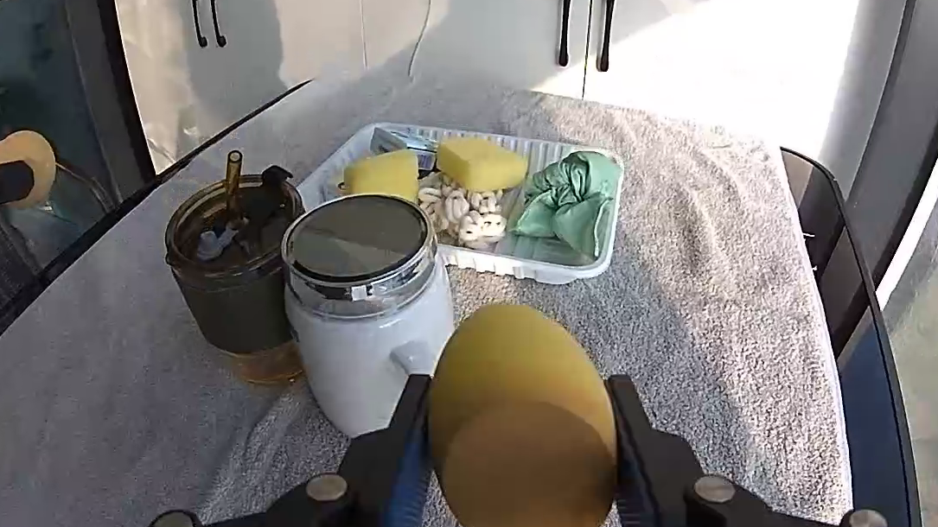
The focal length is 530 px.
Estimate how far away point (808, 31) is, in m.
0.614
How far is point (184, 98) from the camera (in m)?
1.024
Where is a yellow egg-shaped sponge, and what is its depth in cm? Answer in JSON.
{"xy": [522, 429], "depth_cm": 9.0}
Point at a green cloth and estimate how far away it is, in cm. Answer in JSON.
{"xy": [565, 199], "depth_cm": 41.9}
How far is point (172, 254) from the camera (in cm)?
24.9
